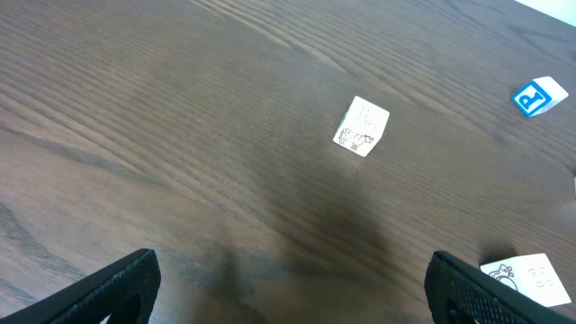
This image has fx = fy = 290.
The distance separating the white block at (x=363, y=125) from the fingertips is 5.8 inches.
Seen from the camera, the blue-lettered block at (x=541, y=94) lies at a depth of 11.8 inches.
Horizontally, the blue-lettered block at (x=541, y=94) is offset from the gripper to the right.
